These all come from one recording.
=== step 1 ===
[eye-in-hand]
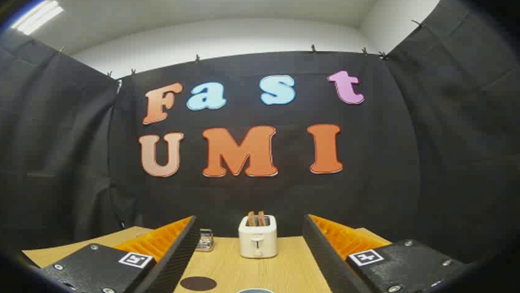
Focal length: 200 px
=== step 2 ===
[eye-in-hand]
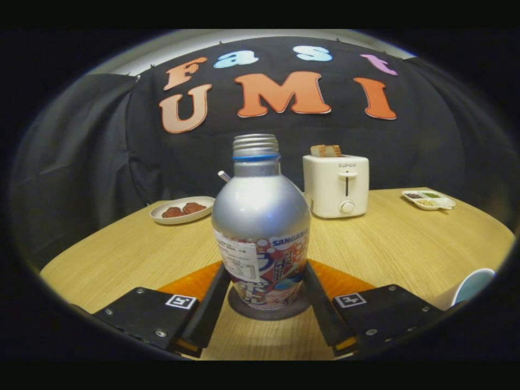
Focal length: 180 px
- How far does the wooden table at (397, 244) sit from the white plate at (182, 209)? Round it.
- Approximately 61 cm.
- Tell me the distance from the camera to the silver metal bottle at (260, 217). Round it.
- About 10 cm from the camera.
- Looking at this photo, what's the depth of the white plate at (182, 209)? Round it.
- 56 cm or so.
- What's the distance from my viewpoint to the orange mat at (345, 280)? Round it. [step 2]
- Somewhere near 10 cm.
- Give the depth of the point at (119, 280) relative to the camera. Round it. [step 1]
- Approximately 5 cm.
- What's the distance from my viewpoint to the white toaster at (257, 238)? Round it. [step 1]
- 59 cm or so.
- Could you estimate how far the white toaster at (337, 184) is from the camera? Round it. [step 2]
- 38 cm.
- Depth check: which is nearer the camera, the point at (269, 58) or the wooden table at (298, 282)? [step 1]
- The nearer one is the wooden table at (298, 282).
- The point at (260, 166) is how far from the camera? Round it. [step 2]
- 10 cm or so.
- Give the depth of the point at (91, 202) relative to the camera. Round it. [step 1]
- 98 cm or so.
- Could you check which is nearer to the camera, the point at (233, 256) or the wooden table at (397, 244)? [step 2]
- It's the point at (233, 256).
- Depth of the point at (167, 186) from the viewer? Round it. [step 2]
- It's about 99 cm away.
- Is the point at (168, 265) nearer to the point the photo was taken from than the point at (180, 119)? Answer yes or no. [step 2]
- Yes.
